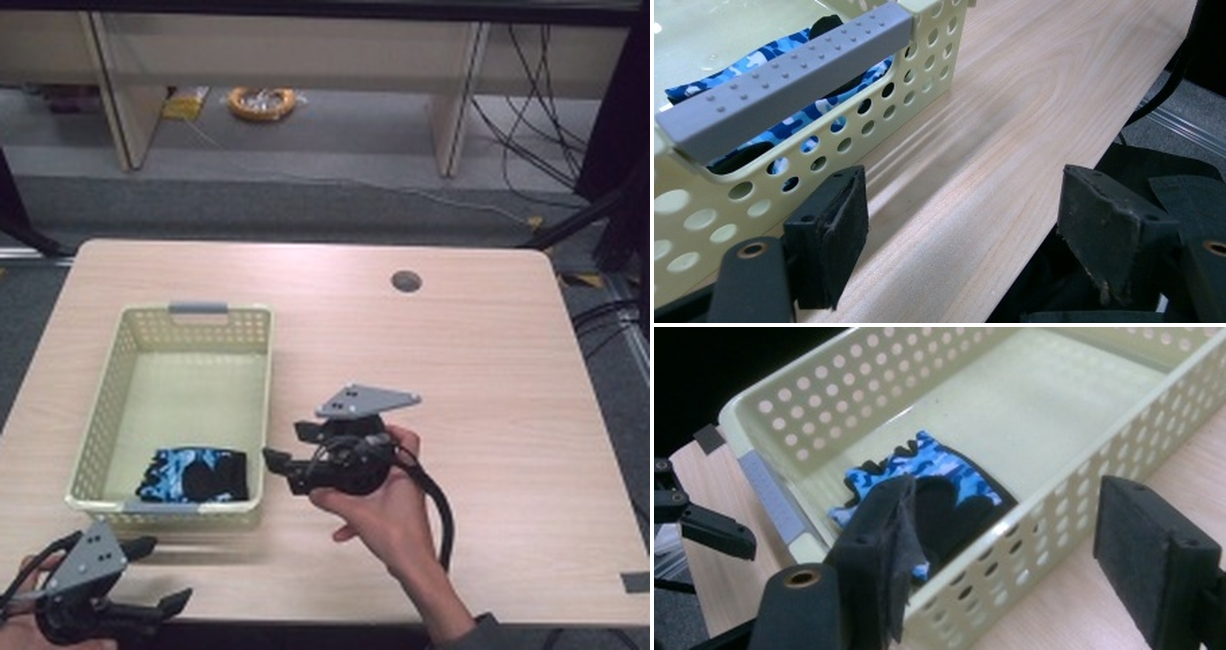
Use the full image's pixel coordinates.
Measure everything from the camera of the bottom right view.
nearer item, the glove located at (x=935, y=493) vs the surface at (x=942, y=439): glove located at (x=935, y=493)
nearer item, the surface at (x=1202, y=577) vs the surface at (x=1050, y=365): surface at (x=1202, y=577)
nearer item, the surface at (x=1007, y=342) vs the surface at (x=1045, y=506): surface at (x=1045, y=506)
